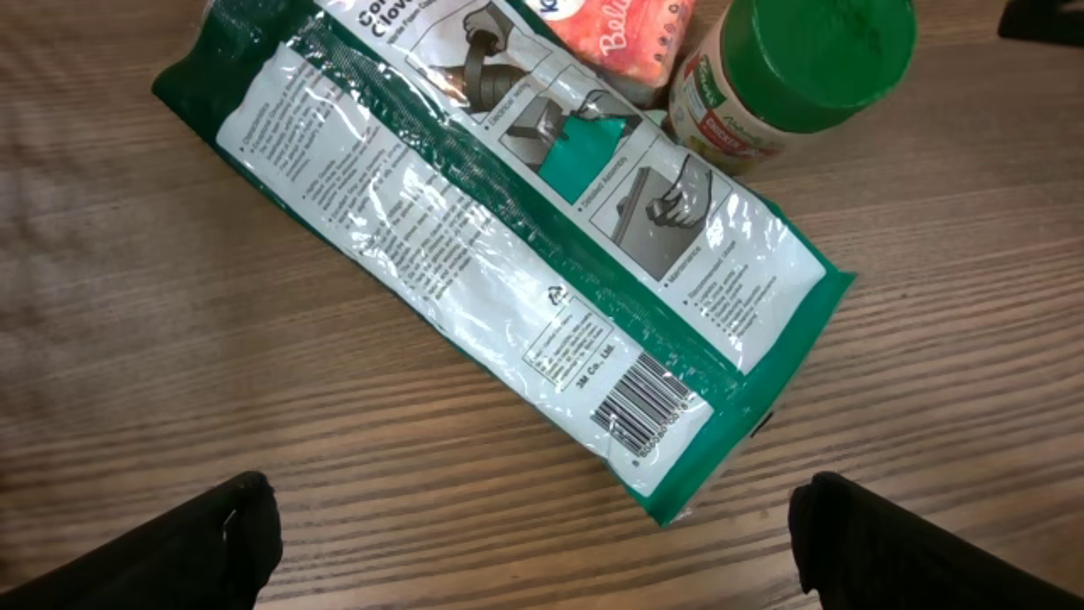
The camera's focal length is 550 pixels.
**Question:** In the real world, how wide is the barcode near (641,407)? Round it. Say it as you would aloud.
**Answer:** Four centimetres.

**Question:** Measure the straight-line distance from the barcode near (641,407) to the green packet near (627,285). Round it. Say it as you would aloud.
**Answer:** Five centimetres.

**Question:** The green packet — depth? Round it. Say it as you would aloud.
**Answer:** Twenty-two centimetres.

